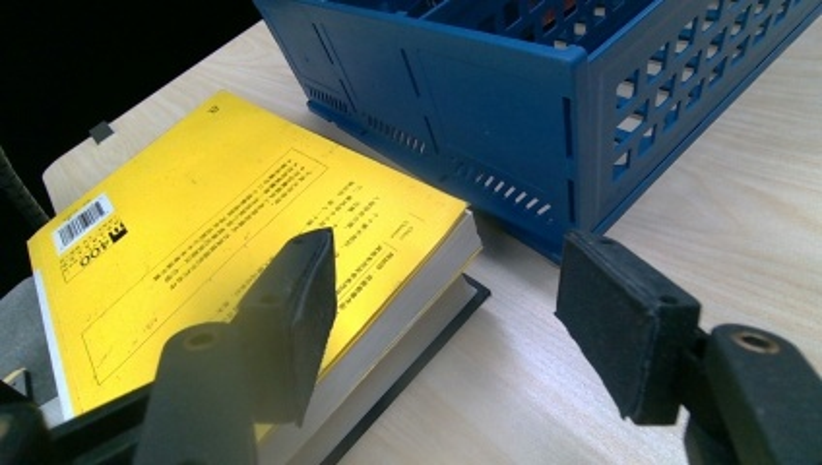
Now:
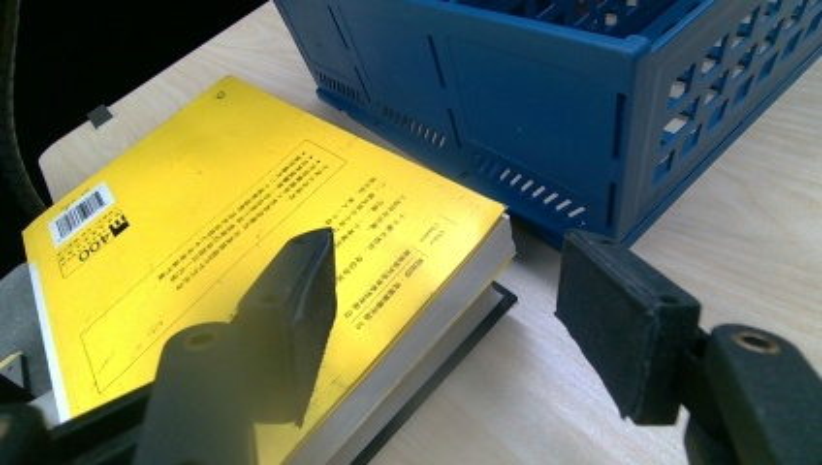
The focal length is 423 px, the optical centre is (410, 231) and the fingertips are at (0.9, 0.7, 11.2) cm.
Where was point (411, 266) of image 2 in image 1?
[382, 260]
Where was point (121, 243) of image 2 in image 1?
[119, 248]
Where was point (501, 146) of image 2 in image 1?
[473, 149]
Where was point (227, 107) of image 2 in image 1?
[220, 120]
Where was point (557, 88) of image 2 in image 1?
[514, 94]
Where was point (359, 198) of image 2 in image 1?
[338, 200]
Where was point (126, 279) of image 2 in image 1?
[124, 282]
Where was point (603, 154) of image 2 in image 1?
[559, 153]
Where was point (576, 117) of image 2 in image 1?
[533, 120]
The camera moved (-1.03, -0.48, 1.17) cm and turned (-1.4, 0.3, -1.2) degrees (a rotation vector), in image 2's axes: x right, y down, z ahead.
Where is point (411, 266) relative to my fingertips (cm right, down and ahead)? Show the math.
Match in image 1: (382, 260)
Lens distortion: small
Corrected for the turn = (382, 260) rotated by (1.4, -0.3, 1.2) degrees = (379, 249)
Parallax in x = 379 − 411 = -32 px
Pixels from centre = 379 − 410 = -31 px
Depth = (focal length × move right − pixels from centre × move ahead) ÷ parallax = (423 × (-1.03) − (-31) × 1.17) ÷ (-32) = (-435.69 − (-36.27)) ÷ (-32) = -399.42 ÷ (-32) = 12.5 cm
Right of the camera = (x − centre x) × depth ÷ focal length = (411 − 410) × 12.5 ÷ 423 = 0.0 cm
Down from the camera = (y − centre y) × depth ÷ focal length = (266 − 231) × 12.5 ÷ 423 = 1.0 cm
From the fingertips = (right, down, depth) − fingertips = (0.0, 1.0, 12.5) − (0.9, 0.7, 11.2) = (-0.9, 0.3, 1.3) cm
Is that point where the fingertips would close? maybe
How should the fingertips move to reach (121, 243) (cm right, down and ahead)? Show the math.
Match in image 1: (119, 248)
Lens distortion: small
Corrected for the turn = (119, 248) rotated by (1.4, -0.3, 1.2) degrees = (116, 232)
Parallax in y = 232 − 243 = -11 px
Pixels from centre = 232 − 231 = 1 px
Depth = (focal length × move down − pixels from centre × move ahead) ÷ parallax = (423 × (-0.48) − 1 × 1.17) ÷ (-11) = (-203.04 − 1.17) ÷ (-11) = -204.21 ÷ (-11) = 18.6 cm
Right of the camera ≈ -12.9 cm
Down from the camera ≈ 0.5 cm
From the fingertips = (right, down, depth) − fingertips = (-12.9, 0.5, 18.6) − (0.9, 0.7, 11.2) = (-13.8, -0.2, 7.4) cm
Is that point where the fingertips would close? no
